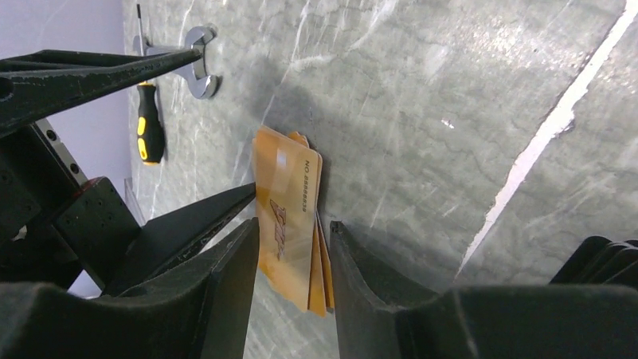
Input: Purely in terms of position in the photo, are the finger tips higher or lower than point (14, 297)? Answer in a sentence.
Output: In the photo, the finger tips appear higher than point (14, 297).
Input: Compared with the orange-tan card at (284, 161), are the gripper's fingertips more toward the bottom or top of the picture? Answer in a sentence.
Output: The gripper's fingertips are nearer the bottom of the picture than the orange-tan card at (284, 161).
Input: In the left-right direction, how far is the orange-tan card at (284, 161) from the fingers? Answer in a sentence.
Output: Lining my fingers up with the orange-tan card at (284, 161) takes a sideways move of 0.5 cm to the left.
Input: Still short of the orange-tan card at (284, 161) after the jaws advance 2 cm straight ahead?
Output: Yes.
